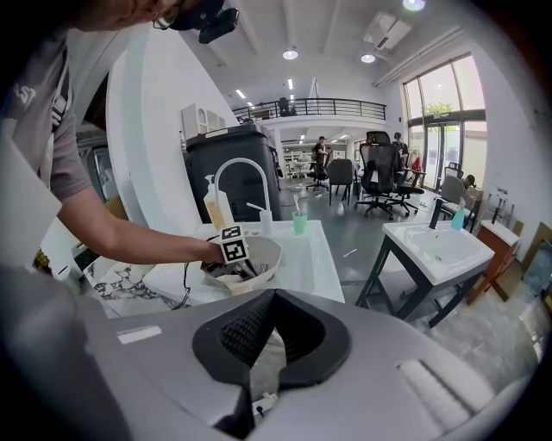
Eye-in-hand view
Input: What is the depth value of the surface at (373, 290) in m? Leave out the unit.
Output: 0.73
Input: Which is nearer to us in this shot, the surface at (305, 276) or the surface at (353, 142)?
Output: surface at (305, 276)
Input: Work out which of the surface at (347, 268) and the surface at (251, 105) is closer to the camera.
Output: surface at (347, 268)
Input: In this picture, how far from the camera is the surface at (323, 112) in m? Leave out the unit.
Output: 4.24
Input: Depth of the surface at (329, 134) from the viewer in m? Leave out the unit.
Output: 4.78
